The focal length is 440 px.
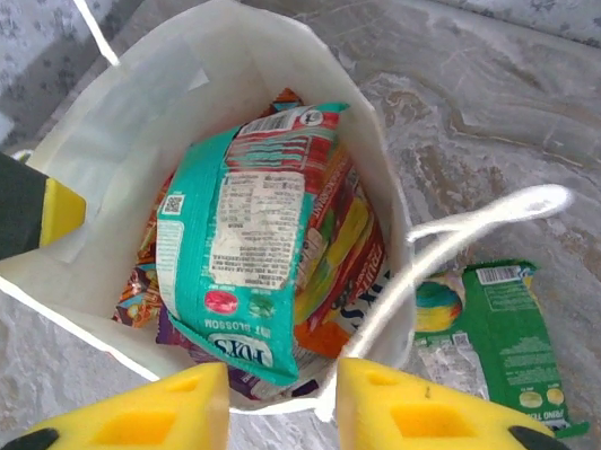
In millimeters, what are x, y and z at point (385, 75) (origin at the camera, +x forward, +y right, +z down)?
(511, 98, -174)

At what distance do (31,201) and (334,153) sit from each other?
16.8 centimetres

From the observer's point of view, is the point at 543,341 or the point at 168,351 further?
the point at 543,341

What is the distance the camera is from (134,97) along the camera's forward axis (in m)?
0.257

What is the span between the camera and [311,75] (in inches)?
9.99

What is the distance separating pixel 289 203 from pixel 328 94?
79mm

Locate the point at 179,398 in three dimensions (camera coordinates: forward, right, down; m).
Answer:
(0.073, -0.020, 0.029)

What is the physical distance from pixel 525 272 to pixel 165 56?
1.101ft

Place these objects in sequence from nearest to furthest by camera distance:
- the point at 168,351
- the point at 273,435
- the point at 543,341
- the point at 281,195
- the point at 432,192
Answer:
the point at 281,195
the point at 168,351
the point at 543,341
the point at 273,435
the point at 432,192

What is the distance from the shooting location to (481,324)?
0.365m

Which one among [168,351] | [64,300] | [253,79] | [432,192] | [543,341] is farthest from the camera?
[432,192]

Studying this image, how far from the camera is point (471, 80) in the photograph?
488 mm

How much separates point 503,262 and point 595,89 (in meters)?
0.224

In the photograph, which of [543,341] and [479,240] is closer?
[543,341]

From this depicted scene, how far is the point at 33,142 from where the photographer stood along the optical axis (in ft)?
1.750

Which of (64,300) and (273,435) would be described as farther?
(273,435)

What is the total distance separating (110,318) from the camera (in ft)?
0.901

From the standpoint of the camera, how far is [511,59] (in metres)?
0.488

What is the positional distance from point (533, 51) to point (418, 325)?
0.336 meters

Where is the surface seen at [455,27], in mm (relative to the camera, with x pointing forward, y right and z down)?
(516, 181, -231)

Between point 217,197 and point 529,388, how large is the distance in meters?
0.284

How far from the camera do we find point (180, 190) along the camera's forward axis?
244 millimetres

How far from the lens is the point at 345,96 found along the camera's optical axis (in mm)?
239
